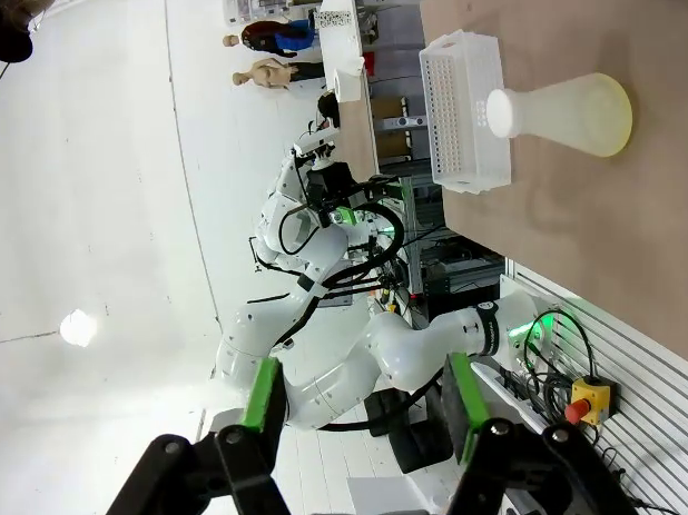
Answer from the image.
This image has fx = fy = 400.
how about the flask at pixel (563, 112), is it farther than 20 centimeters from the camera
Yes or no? Yes.
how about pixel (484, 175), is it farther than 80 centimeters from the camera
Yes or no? No.
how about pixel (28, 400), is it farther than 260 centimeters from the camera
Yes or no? Yes.
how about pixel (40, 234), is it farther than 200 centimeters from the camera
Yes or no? Yes.
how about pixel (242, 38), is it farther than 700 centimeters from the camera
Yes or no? No.
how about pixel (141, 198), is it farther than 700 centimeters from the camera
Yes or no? No.
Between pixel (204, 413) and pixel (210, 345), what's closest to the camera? Pixel (204, 413).
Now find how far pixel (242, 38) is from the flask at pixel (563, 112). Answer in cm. 400 centimeters.
